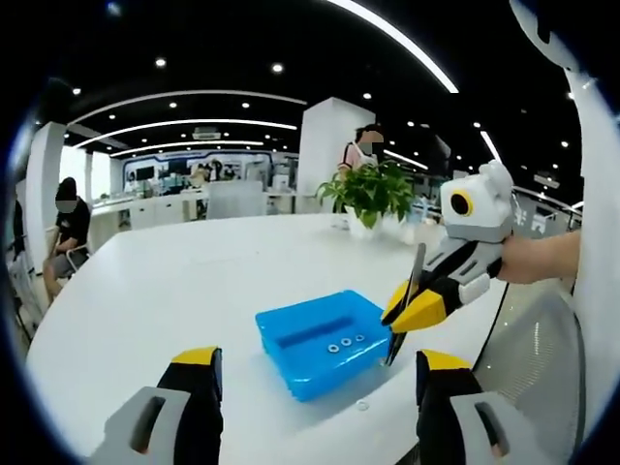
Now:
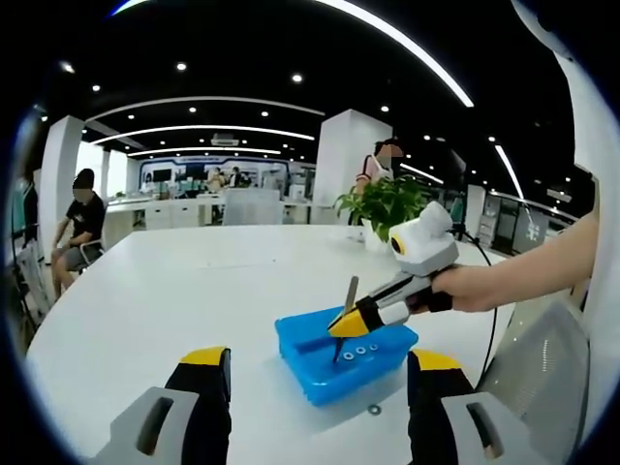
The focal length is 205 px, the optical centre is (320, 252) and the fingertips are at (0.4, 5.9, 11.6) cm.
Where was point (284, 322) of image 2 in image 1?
[265, 316]
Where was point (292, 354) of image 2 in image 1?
[274, 349]
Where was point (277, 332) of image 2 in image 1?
[258, 327]
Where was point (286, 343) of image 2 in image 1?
[268, 338]
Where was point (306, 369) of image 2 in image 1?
[289, 364]
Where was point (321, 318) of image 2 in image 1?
[302, 310]
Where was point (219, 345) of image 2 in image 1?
[210, 345]
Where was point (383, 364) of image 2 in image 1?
[369, 356]
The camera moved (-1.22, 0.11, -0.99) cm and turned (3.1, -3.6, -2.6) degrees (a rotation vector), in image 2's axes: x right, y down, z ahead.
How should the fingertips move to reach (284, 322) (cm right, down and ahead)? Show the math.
Match in image 1: (265, 316)
Lens distortion: small
With the camera's turn undone = (265, 316) rotated by (-3.1, 3.6, 2.6) degrees = (275, 325)
Parallax in x = 275 - 284 = -9 px, too small to triangulate
Depth by eye ≈ 26.2 cm
Right of the camera ≈ -4.9 cm
Down from the camera ≈ 9.4 cm
From the fingertips = (right, down, depth) - fingertips = (-4.9, 9.4, 26.2) - (0.4, 5.9, 11.6) = (-5.3, 3.5, 14.6) cm
Is that point where the fingertips would close? no
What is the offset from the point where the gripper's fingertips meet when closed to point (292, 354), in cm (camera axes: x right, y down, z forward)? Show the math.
Match in image 1: (274, 349)
Lens distortion: too large to triangulate
Depth by eye ≈ 20.9 cm
Right of the camera ≈ -3.2 cm
Down from the camera ≈ 11.5 cm
From the fingertips = (right, down, depth) - fingertips = (-3.2, 11.5, 20.9) - (0.4, 5.9, 11.6) = (-3.6, 5.6, 9.3) cm
Is that point where the fingertips would close? no
